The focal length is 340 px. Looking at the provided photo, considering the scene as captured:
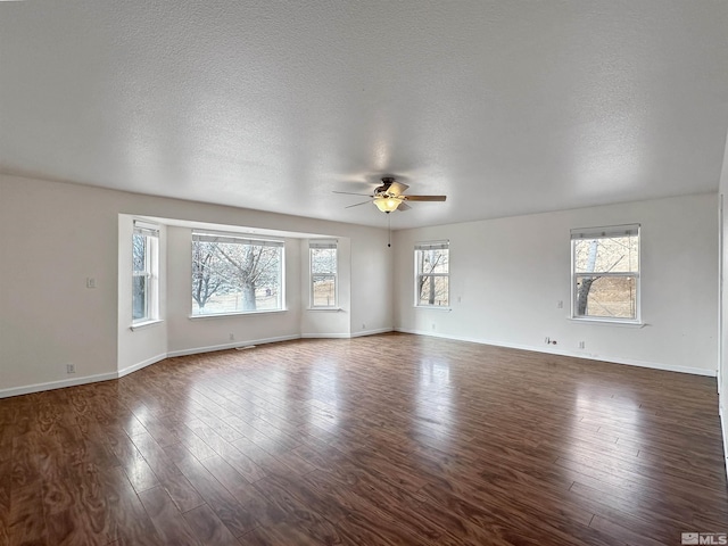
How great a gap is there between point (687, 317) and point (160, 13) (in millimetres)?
6375

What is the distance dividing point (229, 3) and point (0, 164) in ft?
11.9

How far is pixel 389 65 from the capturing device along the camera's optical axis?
1782 millimetres

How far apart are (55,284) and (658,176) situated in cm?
700

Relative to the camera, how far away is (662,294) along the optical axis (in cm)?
482

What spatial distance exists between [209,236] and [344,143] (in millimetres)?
4180

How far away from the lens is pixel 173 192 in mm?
4539

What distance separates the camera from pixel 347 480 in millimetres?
2252

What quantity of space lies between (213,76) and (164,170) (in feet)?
6.89

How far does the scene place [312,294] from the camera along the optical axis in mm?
7344

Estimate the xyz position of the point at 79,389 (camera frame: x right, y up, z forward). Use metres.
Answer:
(-3.35, -1.37, 4.01)

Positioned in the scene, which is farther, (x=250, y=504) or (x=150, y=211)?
(x=150, y=211)

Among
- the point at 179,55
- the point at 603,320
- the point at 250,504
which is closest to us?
the point at 179,55

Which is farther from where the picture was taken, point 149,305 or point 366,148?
point 149,305

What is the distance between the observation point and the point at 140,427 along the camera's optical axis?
3.03 meters

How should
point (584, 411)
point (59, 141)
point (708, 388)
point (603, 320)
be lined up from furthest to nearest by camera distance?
point (603, 320), point (708, 388), point (584, 411), point (59, 141)

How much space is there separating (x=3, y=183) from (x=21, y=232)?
1.75 feet

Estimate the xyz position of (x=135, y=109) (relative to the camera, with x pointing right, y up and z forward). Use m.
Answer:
(-1.52, 1.09, 2.28)

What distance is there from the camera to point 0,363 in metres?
3.73

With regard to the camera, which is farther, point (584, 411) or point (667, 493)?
point (584, 411)

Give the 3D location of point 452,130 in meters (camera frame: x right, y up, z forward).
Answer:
(0.67, 1.08, 2.58)

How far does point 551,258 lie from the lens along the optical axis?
19.1 ft

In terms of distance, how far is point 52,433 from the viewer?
2893mm
